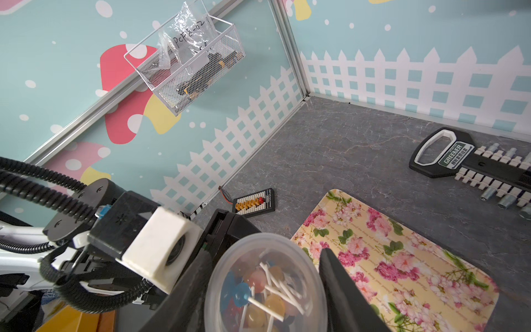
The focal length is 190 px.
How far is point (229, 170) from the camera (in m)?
0.81
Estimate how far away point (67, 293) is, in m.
0.12
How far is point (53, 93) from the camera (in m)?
0.45
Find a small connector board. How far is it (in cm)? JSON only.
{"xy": [253, 204], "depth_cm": 57.3}
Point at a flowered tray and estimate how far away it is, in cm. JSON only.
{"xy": [426, 292], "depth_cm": 31.0}
